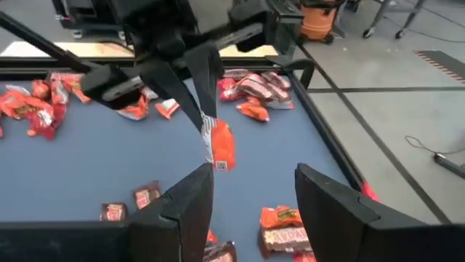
The side offset from the fingertips to the orange-wrapped candy @ x=281, y=217 works out to 58 millimeters right.
The axial distance from the jaws to the orange-wrapped candy @ x=281, y=217 is 180 millimeters.
